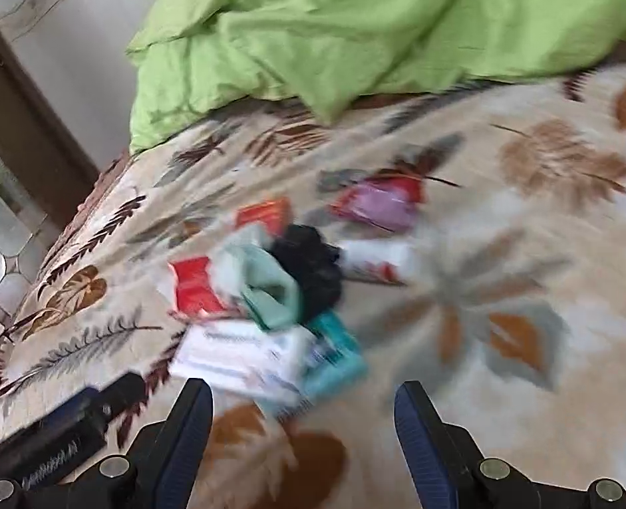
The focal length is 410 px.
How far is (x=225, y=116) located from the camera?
0.661m

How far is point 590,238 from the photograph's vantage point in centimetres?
25.6

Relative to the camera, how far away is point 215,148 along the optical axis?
0.600 m

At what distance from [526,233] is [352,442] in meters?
0.200

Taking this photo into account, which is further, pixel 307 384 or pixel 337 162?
pixel 337 162

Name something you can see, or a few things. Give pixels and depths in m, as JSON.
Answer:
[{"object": "green quilt", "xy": [376, 0], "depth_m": 0.457}, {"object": "red packet", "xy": [193, 283], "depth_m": 0.324}, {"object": "white box", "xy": [237, 353], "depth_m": 0.269}, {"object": "pink-red wrapper", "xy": [380, 203], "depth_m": 0.318}, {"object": "teal packet", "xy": [340, 356], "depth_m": 0.255}]

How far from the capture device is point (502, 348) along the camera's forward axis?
232 mm

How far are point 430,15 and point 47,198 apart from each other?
102.5 centimetres

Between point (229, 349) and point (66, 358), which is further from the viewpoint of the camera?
point (66, 358)

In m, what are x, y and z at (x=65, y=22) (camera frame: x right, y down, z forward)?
(-0.672, -0.655, 0.844)

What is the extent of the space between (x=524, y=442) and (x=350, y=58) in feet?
1.545

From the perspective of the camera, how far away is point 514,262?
0.273 metres

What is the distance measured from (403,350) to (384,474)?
0.086 meters

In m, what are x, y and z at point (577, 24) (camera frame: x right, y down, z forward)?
(0.334, -0.297, 0.376)

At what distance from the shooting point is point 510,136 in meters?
0.378

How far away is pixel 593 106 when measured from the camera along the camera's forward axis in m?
0.362

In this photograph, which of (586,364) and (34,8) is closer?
(586,364)

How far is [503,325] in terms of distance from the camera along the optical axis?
0.243 m
